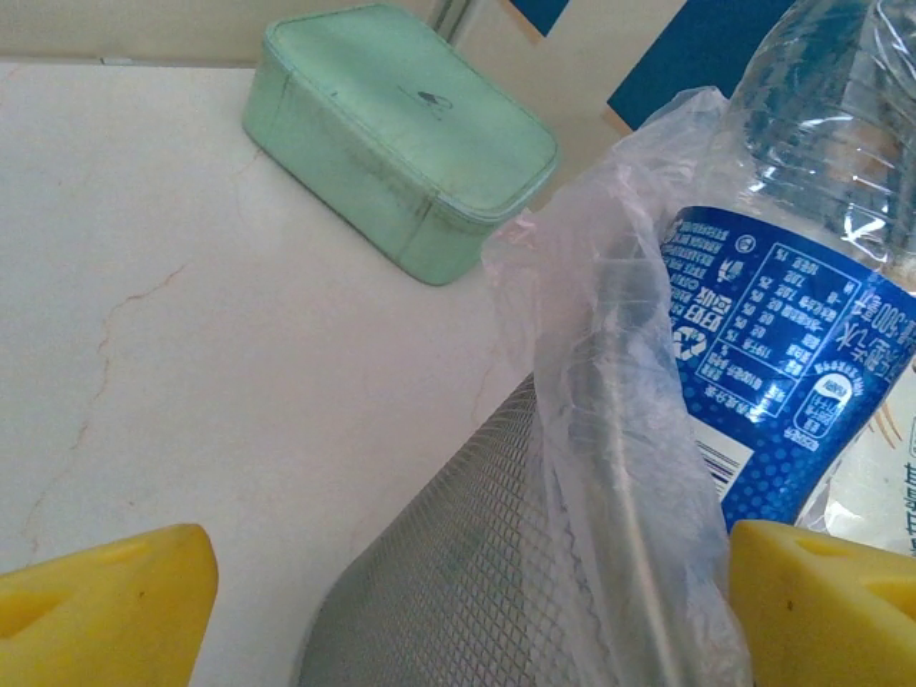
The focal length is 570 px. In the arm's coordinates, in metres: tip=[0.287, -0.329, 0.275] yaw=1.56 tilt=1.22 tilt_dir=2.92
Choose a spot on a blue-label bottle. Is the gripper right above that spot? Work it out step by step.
Blue-label bottle: at (780, 358)
Spot straight below the gripper: below the image
Offset right in the image ≈ 0.051 m
Offset up in the image ≈ 0.035 m
Image right, in the arm's axes = (cos(yaw), sin(yaw)) = (cos(1.56), sin(1.56)) = (0.011, 1.000)
Image up, in the arm's axes = (-sin(yaw), cos(yaw)) = (-1.000, 0.011)
Move = offset right × image right + offset up × image up = 0.051 × (0.011, 1.000) + 0.035 × (-1.000, 0.011) = (-0.034, 0.051) m
Target = tip + move = (0.287, -0.329) + (-0.034, 0.051) = (0.253, -0.278) m
Length of the move = √((-0.034)² + 0.051²) = 0.061 m
Lined up (within 0.02 m)? 0.061 ≥ 0.02, so no
